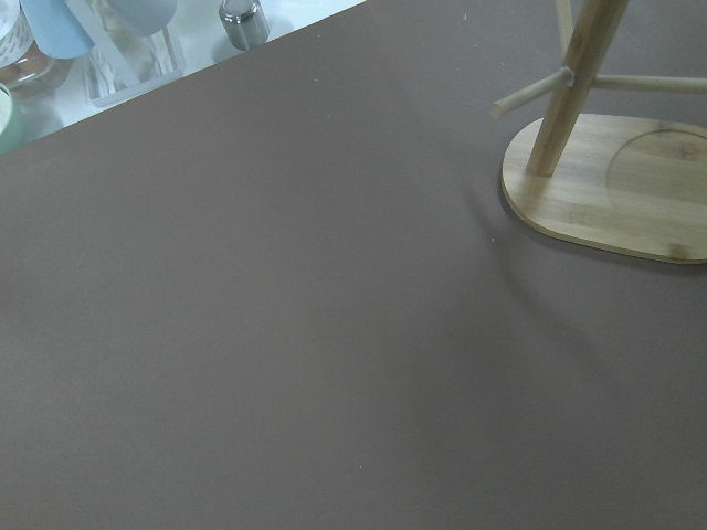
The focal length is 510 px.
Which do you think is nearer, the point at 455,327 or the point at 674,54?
the point at 455,327

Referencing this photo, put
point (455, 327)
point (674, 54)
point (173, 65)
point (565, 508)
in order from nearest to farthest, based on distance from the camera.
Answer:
point (565, 508)
point (455, 327)
point (674, 54)
point (173, 65)

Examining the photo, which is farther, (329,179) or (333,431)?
(329,179)

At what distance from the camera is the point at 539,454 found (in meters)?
0.389

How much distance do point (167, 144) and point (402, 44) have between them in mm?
272

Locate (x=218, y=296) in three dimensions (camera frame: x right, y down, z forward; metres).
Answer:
(-0.124, 0.026, 0.468)

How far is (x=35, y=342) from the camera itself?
18.57 inches

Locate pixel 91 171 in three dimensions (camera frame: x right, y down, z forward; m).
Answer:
(-0.276, -0.101, 0.538)

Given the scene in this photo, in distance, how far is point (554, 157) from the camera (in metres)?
0.437

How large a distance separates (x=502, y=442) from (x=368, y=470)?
105 mm

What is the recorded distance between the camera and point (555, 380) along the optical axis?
16.03 inches

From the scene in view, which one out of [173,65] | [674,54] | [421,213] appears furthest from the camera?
[173,65]

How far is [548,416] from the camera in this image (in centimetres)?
39.8

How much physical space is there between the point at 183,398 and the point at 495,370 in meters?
0.261

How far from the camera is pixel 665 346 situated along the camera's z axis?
16.02 inches

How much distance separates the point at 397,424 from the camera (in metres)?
0.409

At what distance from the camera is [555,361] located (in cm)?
41.3

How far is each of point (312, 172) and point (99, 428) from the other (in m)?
0.297

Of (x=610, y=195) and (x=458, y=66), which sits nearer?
(x=610, y=195)

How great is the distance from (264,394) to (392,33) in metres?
0.402

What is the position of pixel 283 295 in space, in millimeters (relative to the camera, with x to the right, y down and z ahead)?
(-63, 24, 461)

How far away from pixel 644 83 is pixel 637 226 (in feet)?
0.463

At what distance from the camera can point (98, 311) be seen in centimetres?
47.6
